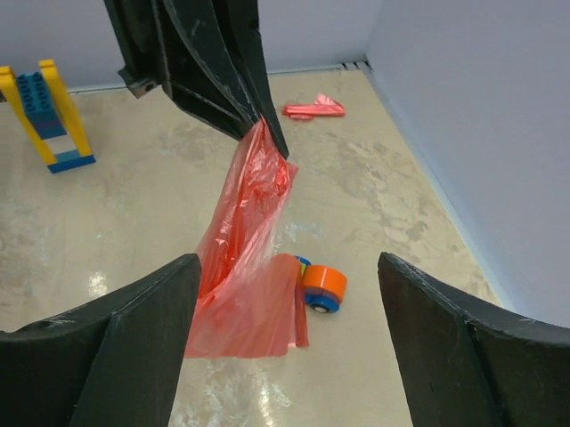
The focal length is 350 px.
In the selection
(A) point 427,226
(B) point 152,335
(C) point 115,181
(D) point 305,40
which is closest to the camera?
(B) point 152,335

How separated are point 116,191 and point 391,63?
0.602m

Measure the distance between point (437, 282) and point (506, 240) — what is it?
0.549 metres

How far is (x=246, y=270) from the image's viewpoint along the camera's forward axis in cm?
20.5

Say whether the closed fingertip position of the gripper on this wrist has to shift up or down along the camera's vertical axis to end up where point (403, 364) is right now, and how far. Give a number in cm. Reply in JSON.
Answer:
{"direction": "down", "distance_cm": 3.2}

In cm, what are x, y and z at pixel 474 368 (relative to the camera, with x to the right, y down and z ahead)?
(3.8, 3.1, 7.2)

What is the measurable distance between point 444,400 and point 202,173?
0.538m

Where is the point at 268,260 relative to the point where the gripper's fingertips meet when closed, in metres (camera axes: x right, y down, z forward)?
(-0.013, 0.008, 0.069)

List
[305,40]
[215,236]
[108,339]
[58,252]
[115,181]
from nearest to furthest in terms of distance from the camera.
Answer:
[108,339]
[215,236]
[58,252]
[115,181]
[305,40]

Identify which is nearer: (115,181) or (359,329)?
(359,329)

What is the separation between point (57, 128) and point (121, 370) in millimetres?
484

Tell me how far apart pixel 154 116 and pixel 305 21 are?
36.1cm

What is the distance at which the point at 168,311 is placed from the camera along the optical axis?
11.1 centimetres

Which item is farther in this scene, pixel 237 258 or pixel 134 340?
pixel 237 258

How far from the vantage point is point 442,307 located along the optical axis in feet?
0.287

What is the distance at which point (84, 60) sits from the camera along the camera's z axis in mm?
627

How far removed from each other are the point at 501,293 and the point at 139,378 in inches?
24.04

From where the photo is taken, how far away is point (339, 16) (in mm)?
724

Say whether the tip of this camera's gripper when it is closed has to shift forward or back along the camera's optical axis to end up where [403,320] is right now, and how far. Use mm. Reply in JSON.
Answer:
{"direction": "back", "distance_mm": 32}

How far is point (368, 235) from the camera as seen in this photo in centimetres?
57.2

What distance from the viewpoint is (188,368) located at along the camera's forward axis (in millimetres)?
432

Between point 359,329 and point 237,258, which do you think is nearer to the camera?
point 237,258

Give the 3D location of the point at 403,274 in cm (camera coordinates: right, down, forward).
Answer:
(3.7, 1.9, 11.7)

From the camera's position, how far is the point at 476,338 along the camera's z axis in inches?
2.82

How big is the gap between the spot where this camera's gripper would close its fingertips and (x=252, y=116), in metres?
0.094

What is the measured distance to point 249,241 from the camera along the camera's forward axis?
0.669 feet

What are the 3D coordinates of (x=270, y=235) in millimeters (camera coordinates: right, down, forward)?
(-13, 10, 212)
